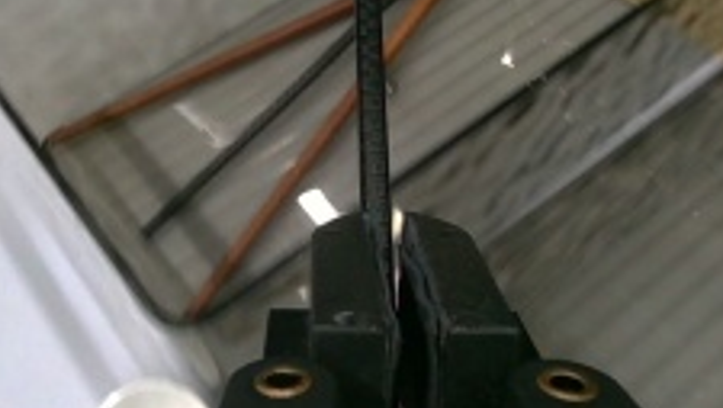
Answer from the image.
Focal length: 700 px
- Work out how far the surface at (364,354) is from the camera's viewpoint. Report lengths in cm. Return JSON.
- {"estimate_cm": 7.3}
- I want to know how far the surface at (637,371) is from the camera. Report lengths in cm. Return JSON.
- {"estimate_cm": 22.5}
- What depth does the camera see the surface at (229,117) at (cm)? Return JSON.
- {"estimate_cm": 28.8}
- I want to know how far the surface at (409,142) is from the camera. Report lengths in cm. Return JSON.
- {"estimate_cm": 27.7}
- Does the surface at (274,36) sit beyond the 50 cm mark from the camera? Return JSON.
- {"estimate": false}
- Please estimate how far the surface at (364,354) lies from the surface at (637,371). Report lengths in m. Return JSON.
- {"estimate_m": 0.178}
